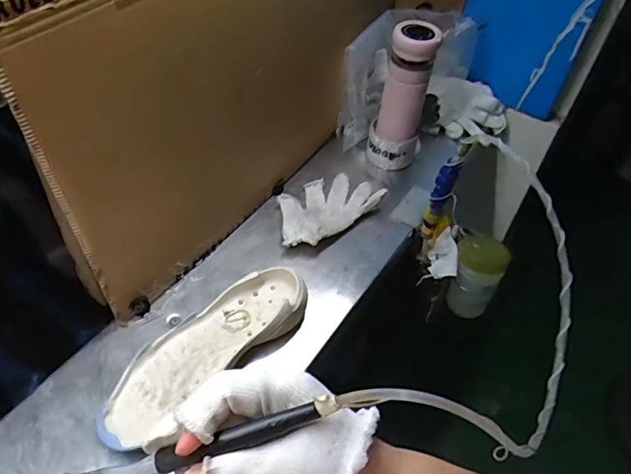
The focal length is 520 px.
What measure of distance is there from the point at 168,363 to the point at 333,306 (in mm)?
220

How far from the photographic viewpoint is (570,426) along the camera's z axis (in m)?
1.34

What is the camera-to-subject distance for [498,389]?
5.030ft

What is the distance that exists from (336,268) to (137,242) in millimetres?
268

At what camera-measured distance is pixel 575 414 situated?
1.31 m

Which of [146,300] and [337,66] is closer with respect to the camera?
[146,300]

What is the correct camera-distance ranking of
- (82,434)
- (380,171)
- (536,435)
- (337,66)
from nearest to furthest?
(536,435) < (82,434) < (337,66) < (380,171)

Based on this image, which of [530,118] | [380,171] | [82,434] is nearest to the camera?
[82,434]

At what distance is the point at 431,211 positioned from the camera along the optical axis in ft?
2.48

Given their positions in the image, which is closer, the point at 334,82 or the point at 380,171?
the point at 334,82

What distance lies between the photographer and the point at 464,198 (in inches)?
47.66

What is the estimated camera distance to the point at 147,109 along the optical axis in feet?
2.08

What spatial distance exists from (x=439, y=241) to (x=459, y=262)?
5.1cm

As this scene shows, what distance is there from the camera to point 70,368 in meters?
0.61

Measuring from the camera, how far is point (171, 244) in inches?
26.88

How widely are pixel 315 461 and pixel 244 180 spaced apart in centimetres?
53.0

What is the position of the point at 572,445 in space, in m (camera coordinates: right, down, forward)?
(0.678, 0.548, 1.361)

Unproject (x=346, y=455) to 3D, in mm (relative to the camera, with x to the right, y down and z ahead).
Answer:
(18, 123, 291)

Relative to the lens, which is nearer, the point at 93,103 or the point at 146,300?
the point at 93,103

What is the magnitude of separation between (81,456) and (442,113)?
2.612 ft

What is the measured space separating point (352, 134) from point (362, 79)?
0.10 m

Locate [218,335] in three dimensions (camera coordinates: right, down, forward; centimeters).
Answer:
(-11.9, 12.1, 63.5)

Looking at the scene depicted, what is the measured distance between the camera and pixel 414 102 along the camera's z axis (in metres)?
0.79
